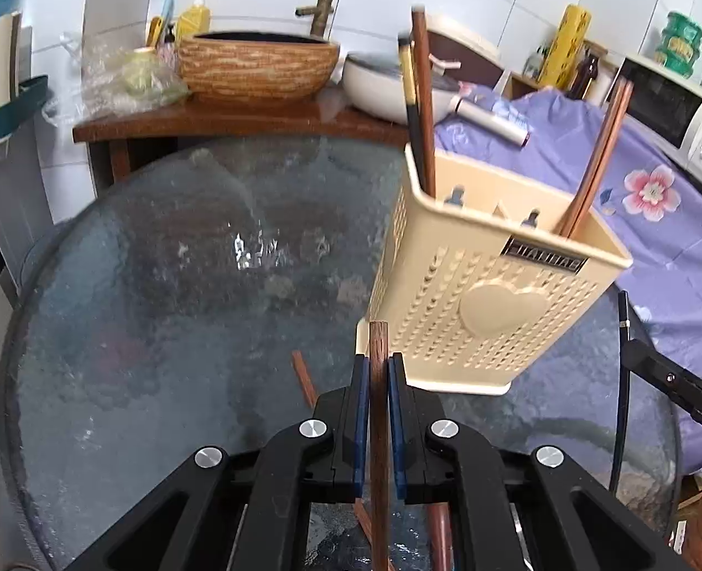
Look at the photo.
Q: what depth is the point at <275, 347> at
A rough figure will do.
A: 0.26 meters
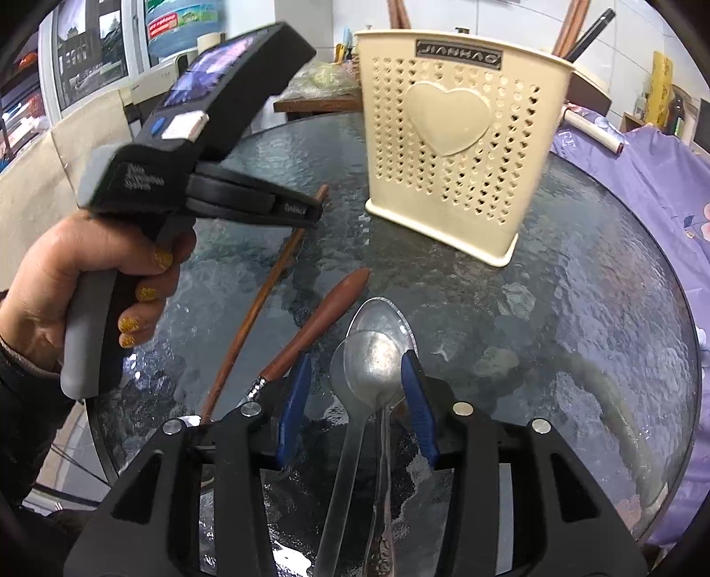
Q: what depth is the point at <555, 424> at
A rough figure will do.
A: 0.11 meters
